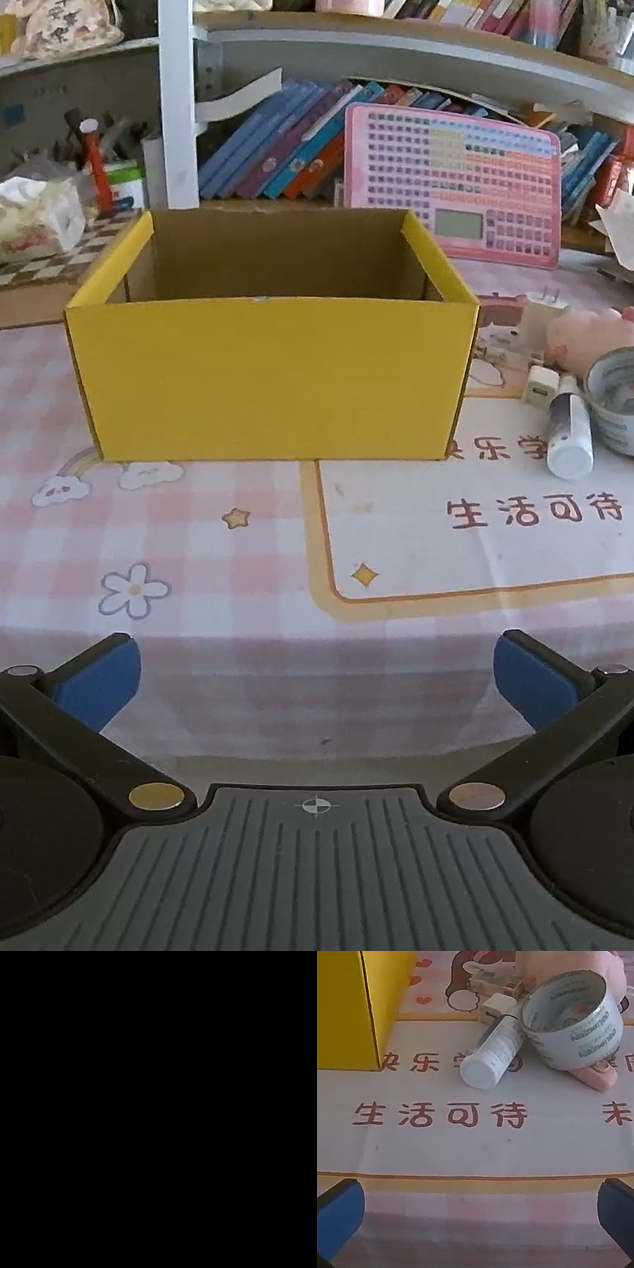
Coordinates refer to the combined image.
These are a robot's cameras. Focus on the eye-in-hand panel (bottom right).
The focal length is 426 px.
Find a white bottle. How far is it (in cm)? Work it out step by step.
Position in the image: (492, 1054)
Opposite edges: (482, 1042), (508, 1067)
Size in the image = √((508 - 482)² + (1067 - 1042)²) = 36 px
Physical size ≈ 2.9 cm
Depth = focal length × physical size / size in the image = 426 × 2.9 / 36 = 34.3 cm
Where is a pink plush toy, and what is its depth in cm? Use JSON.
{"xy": [583, 961], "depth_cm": 39.1}
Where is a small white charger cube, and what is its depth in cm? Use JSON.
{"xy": [495, 1007], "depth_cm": 39.9}
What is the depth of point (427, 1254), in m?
0.273
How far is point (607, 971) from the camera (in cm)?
38.9
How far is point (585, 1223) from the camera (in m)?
0.261
